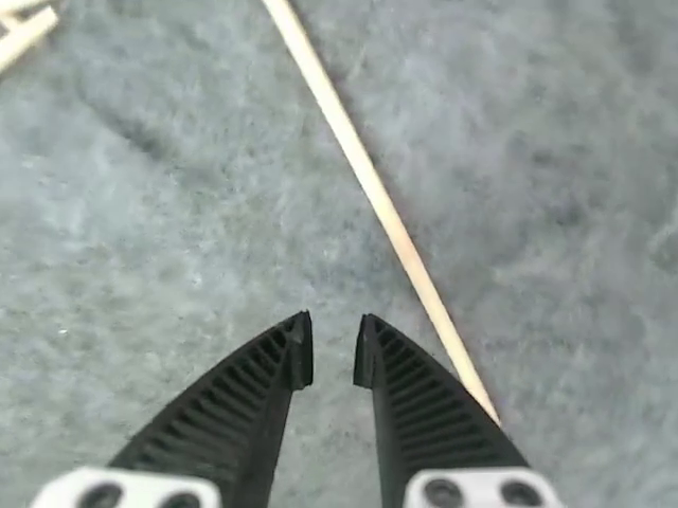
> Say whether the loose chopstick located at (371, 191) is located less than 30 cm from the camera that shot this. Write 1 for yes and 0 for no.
1
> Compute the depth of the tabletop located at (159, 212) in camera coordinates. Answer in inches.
6.2
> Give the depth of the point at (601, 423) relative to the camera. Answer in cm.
18.3
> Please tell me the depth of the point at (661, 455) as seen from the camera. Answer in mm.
187
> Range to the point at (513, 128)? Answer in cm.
15.0
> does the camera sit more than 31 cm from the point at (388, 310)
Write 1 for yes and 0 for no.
0
